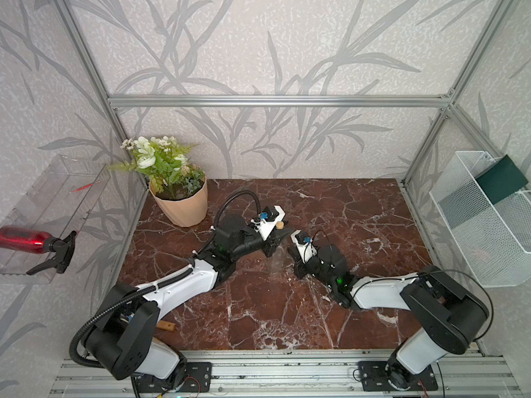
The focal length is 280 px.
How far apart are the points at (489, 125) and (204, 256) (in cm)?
91.2
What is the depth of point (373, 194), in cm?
119.1
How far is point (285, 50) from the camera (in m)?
0.86
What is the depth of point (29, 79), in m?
0.67
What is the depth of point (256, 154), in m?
1.17
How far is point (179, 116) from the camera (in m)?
1.03
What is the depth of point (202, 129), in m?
1.07
